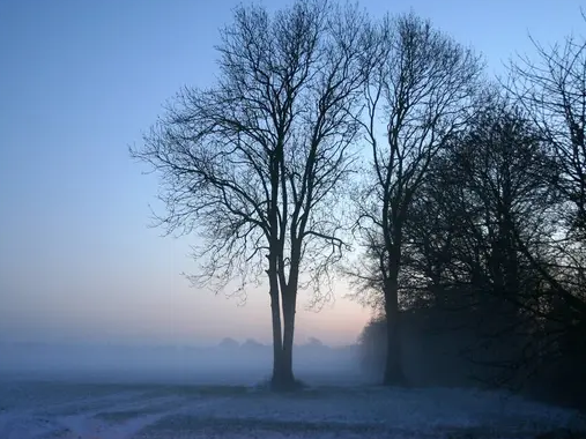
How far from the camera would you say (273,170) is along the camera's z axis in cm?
3326

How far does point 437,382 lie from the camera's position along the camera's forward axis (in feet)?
124

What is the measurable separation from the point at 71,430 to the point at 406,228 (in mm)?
11248

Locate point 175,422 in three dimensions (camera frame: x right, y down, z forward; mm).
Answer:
(-3699, 6362, 20577)

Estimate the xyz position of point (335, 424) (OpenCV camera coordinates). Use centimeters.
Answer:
(130, 623, 2001)

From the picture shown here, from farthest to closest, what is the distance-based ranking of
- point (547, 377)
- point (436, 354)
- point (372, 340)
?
1. point (372, 340)
2. point (436, 354)
3. point (547, 377)

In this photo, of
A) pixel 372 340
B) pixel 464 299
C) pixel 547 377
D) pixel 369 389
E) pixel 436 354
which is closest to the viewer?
pixel 464 299

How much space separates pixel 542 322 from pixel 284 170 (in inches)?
775

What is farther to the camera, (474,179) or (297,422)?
(297,422)

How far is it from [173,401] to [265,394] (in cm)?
430

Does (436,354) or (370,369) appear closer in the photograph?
(436,354)

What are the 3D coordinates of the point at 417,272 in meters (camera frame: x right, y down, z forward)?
(3.41, 1.44, 18.02)

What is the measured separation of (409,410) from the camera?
22925 millimetres

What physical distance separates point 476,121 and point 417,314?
19.9 meters

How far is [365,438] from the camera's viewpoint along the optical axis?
57.5 feet

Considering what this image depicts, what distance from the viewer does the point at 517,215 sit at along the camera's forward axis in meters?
15.0

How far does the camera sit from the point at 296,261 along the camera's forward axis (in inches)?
1284

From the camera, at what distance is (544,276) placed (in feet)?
44.1

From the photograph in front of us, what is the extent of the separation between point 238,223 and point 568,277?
20448 millimetres

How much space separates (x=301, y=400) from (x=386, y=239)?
9.86 meters

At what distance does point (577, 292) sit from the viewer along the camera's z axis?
1476 cm

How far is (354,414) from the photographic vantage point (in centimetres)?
2223
